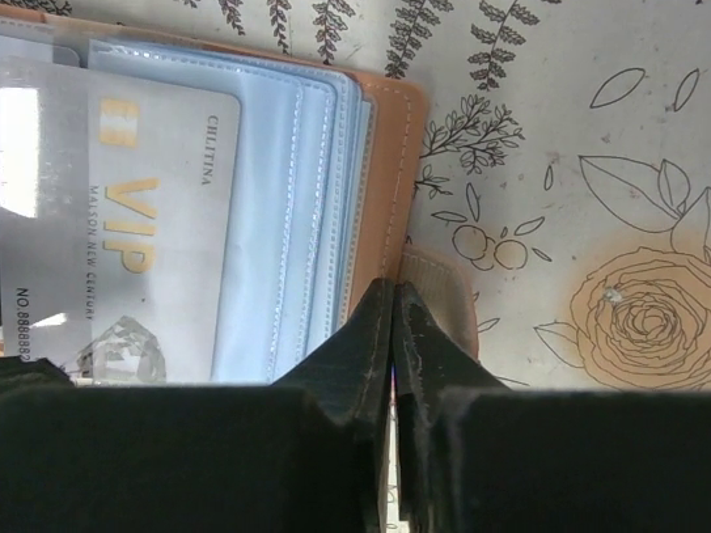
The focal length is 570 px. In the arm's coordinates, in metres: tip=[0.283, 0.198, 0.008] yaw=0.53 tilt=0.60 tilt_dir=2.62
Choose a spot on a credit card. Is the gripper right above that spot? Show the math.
Credit card: at (117, 245)
Spot straight below the gripper: (400, 285)
Gap right in the image ≈ -0.069 m
Gap up in the image ≈ 0.014 m
Image right, in the arm's axes = (cos(yaw), sin(yaw)) = (cos(0.53), sin(0.53)) = (0.863, 0.506)
Image up, in the arm's axes = (-sin(yaw), cos(yaw)) = (-0.506, 0.863)
Move = gap right × image right + gap up × image up = -0.069 × (0.863, 0.506) + 0.014 × (-0.506, 0.863) = (-0.067, -0.023) m
Target = tip + move = (0.283, 0.198) + (-0.067, -0.023) = (0.216, 0.175) m
Length of the move = √((-0.067)² + (-0.023)²) = 0.071 m
Lined up (within 0.02 m)? 0.071 ≥ 0.02, so no
